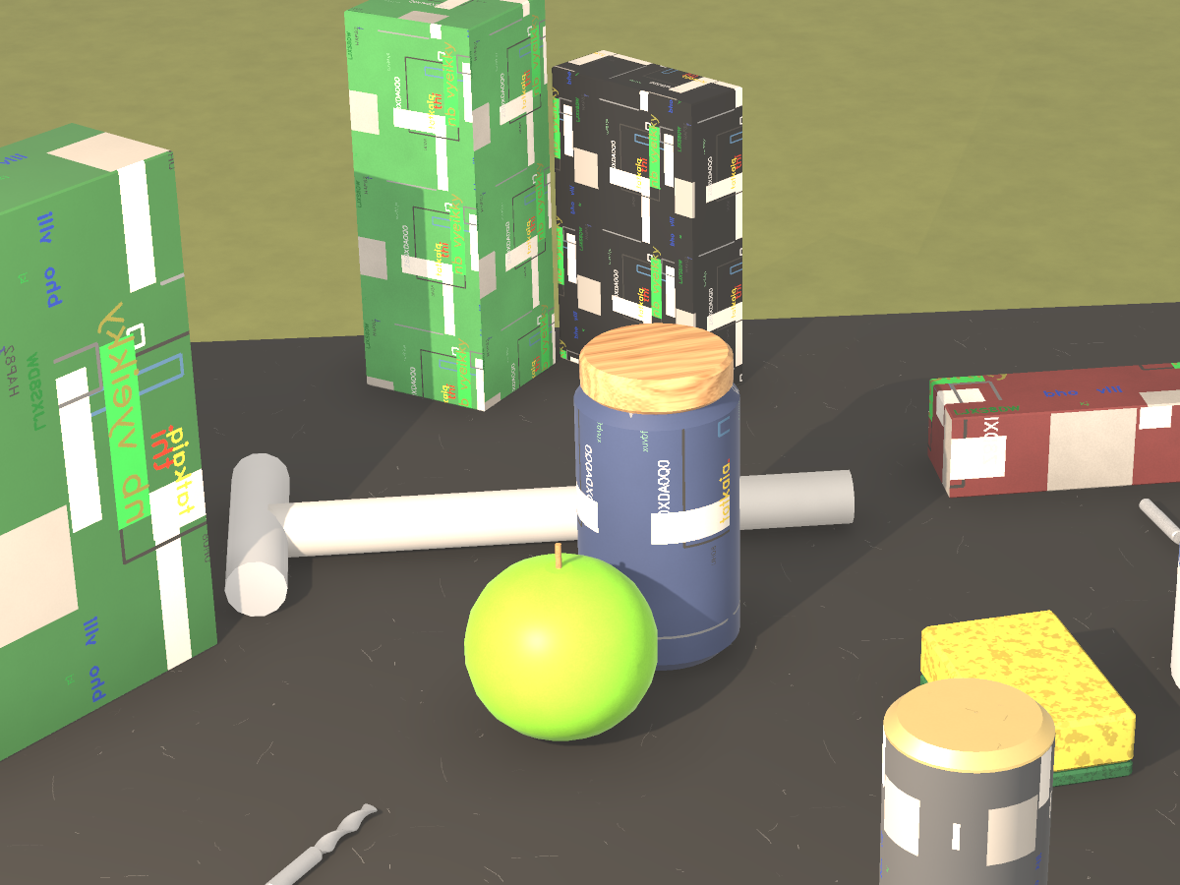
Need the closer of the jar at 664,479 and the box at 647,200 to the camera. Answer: the jar
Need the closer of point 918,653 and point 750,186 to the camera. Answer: point 918,653
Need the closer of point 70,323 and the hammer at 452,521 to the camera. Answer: point 70,323
